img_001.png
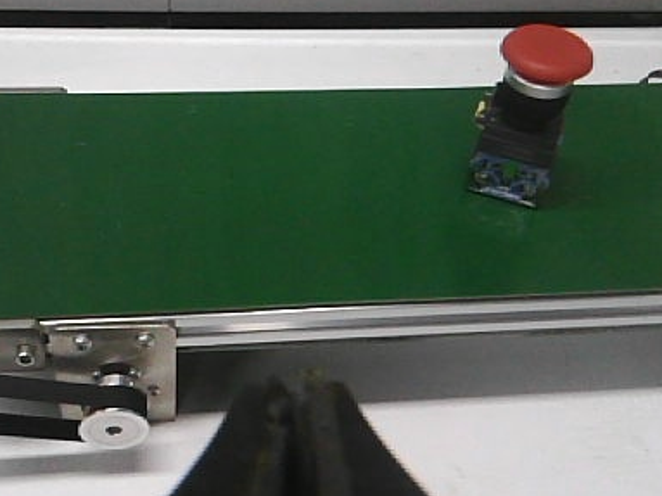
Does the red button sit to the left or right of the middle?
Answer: right
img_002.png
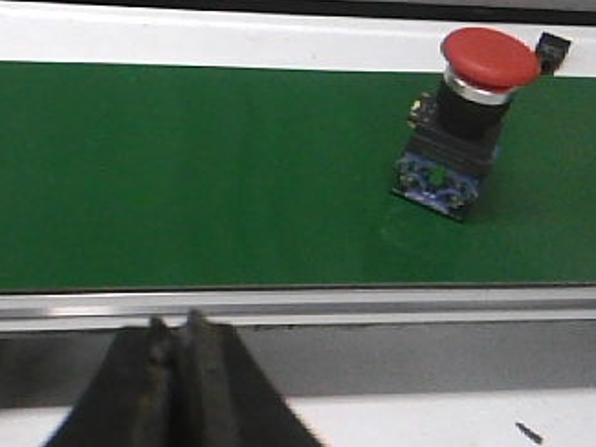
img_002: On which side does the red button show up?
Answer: right
